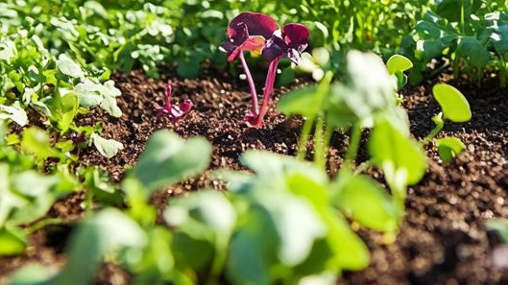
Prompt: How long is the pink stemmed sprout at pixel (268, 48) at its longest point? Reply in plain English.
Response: The overall length of the pink stemmed sprout at pixel (268, 48) works out to 2.2 inches.

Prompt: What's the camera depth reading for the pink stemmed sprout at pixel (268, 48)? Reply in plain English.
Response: Looking through the camera, the pink stemmed sprout at pixel (268, 48) is about 18.7 inches away.

